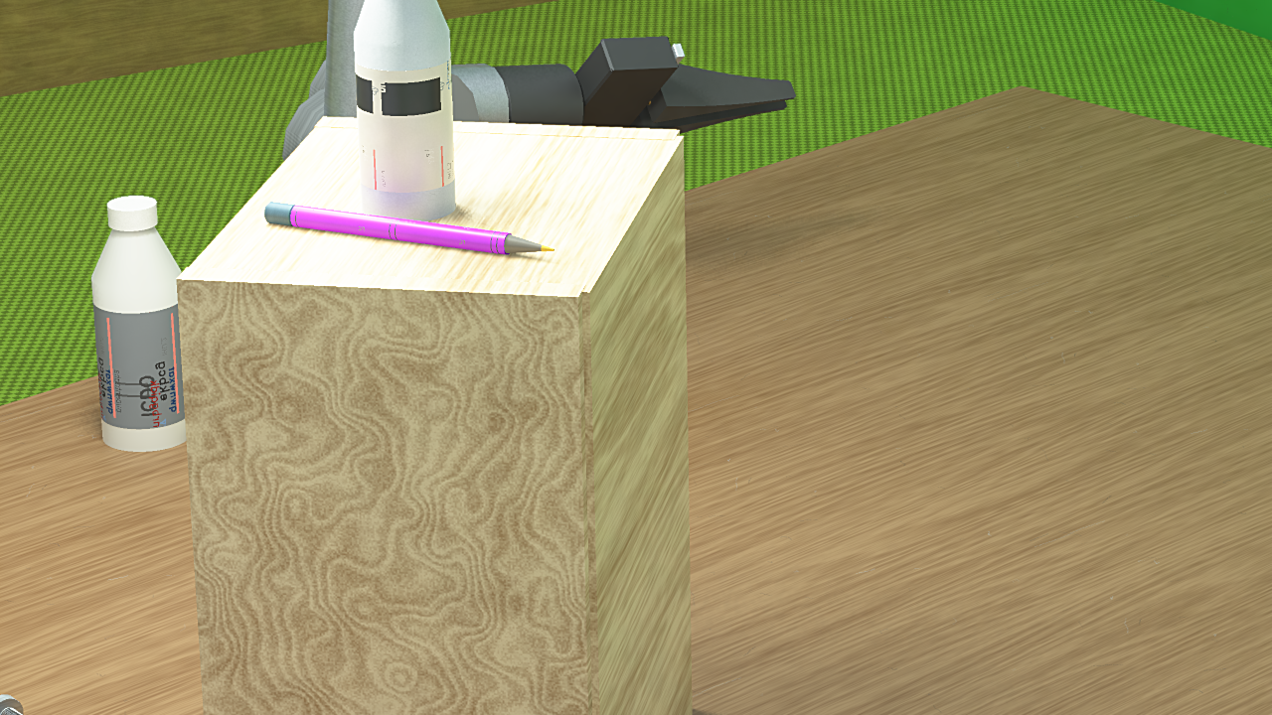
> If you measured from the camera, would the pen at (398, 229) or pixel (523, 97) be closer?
pen at (398, 229)
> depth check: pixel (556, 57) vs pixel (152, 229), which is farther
pixel (556, 57)
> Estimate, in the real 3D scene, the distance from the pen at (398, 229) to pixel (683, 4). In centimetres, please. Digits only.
462
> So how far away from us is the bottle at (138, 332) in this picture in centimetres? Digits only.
241
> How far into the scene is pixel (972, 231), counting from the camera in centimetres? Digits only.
281
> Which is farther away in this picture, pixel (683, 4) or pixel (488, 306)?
pixel (683, 4)
